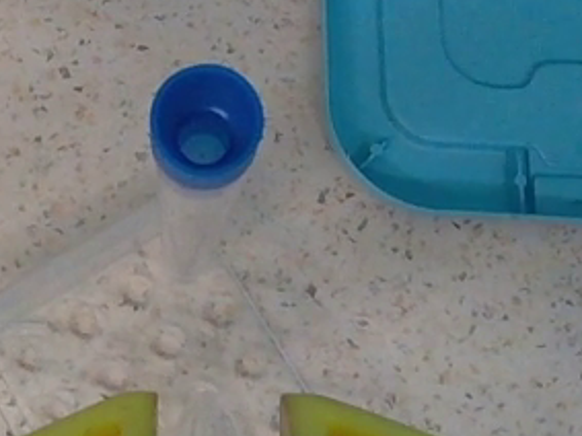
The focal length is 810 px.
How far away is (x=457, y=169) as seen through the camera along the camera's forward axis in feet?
0.914

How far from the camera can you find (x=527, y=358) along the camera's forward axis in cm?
27.3

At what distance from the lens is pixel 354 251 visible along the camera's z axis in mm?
272

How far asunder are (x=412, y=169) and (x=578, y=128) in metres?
0.061

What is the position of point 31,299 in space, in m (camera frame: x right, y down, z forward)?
(-0.083, 0.026, 0.255)

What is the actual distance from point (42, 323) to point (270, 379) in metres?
0.074

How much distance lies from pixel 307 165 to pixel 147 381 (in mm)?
88

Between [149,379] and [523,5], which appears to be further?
[523,5]

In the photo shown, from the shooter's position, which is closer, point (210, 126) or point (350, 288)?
point (210, 126)

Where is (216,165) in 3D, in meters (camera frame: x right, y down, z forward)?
(-0.010, -0.007, 0.107)

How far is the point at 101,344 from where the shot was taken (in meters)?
0.255

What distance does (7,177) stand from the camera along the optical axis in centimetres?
26.0

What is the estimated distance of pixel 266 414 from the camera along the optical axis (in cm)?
25.8

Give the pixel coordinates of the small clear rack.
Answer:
[70,278]

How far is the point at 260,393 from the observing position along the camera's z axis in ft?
0.851

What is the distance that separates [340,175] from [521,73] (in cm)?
7.4

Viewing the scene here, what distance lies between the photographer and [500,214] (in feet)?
0.863

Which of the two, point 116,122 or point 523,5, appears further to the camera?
point 523,5
